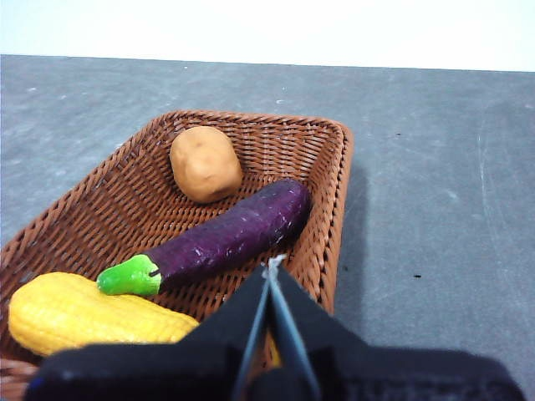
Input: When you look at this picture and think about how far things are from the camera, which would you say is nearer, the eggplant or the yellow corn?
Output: The yellow corn.
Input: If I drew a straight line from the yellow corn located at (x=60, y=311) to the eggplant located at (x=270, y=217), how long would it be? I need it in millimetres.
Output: 137 millimetres.
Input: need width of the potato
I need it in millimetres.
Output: 54 millimetres.
